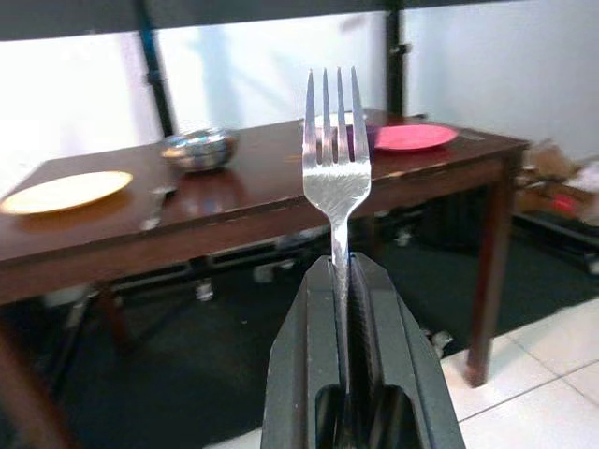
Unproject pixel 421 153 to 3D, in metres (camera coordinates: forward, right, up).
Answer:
(0.713, 0.230, 0.125)

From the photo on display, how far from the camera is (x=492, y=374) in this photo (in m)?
0.985

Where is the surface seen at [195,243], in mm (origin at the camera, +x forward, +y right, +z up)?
(558, -155, -35)

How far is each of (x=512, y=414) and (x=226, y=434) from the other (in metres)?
0.679

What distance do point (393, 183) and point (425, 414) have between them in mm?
585

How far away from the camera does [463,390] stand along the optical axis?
95.1 cm

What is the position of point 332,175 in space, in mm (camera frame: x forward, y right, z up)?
(122, 11, 14)

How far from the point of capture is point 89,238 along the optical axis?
0.515 metres

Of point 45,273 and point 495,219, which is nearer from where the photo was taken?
point 45,273

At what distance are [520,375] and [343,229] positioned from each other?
3.638 feet

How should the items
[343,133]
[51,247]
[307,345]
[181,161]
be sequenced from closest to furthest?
[307,345] < [343,133] < [51,247] < [181,161]

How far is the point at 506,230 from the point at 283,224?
484mm

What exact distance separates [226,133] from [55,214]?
344 millimetres

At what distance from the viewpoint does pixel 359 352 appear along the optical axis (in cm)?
8.2

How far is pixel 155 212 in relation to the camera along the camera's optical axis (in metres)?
0.572

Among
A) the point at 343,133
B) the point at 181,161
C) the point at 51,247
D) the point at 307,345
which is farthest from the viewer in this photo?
the point at 181,161

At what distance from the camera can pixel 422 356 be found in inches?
2.89

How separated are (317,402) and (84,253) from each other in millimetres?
535

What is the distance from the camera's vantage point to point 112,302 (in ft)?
3.806

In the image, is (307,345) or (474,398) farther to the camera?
(474,398)

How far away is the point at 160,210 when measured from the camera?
583 millimetres

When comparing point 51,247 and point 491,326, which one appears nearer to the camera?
point 51,247

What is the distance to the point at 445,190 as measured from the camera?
2.198ft
